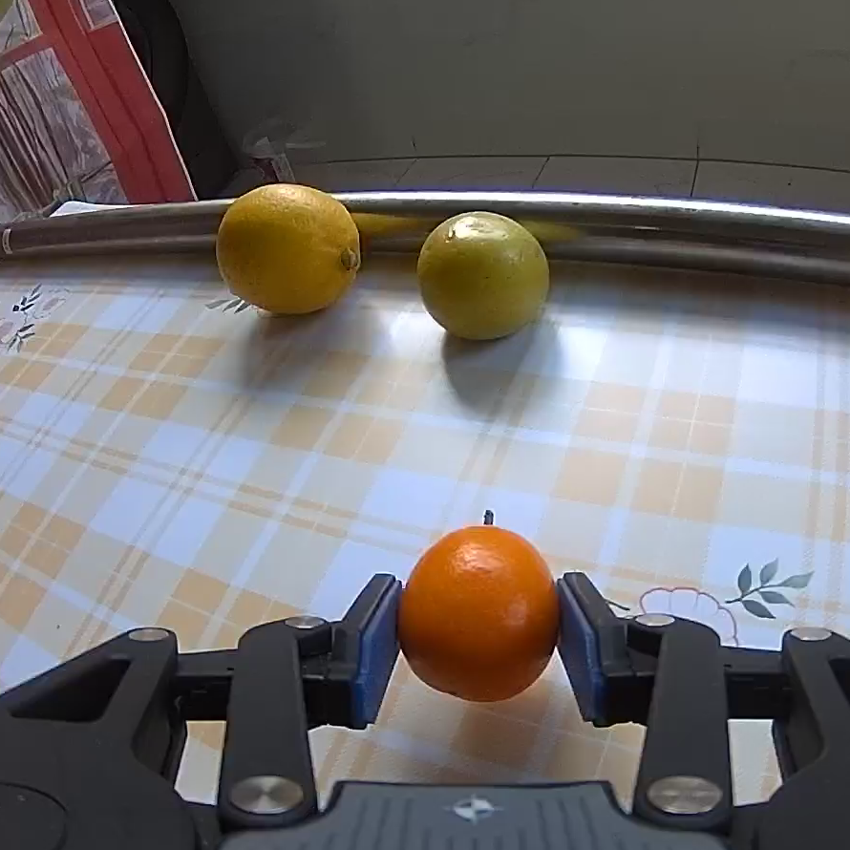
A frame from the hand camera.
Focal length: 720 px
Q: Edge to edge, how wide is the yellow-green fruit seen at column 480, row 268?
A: About 0.046 metres, judging by the image.
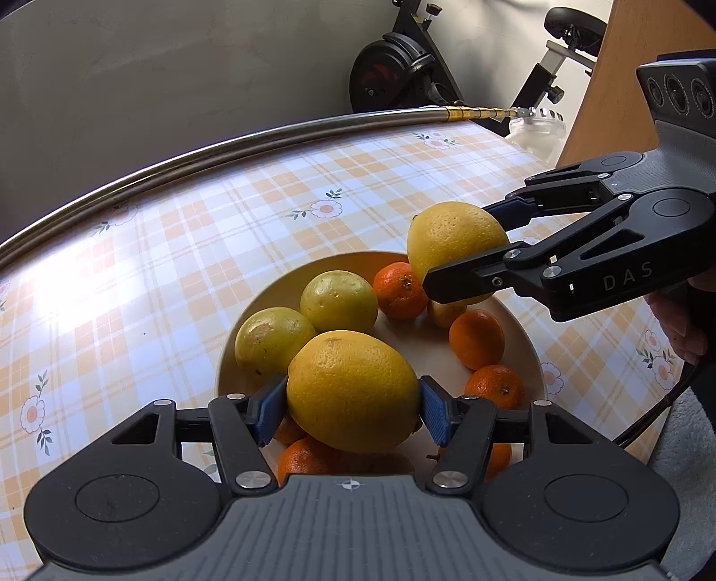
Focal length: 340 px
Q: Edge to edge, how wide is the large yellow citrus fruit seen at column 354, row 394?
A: About 0.053 metres, judging by the image.
